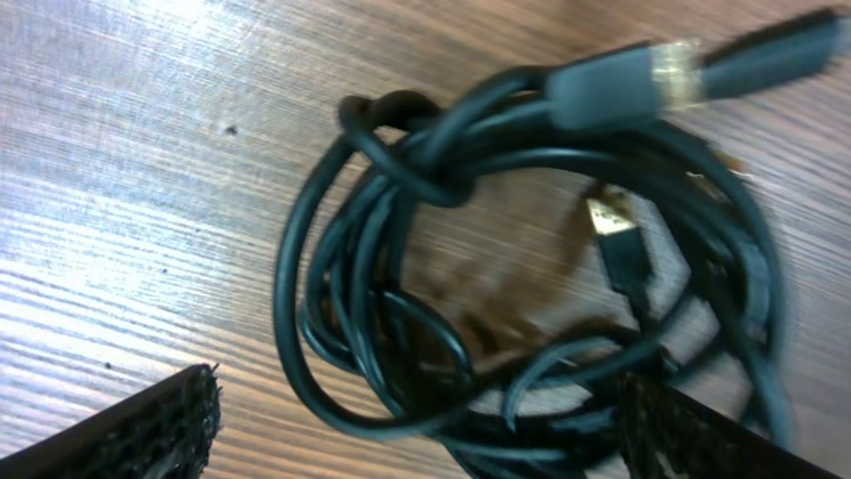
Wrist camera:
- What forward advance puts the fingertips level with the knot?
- 5.2 cm
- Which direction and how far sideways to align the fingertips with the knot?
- left: 0.5 cm
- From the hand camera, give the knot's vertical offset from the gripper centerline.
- up: 5.3 cm
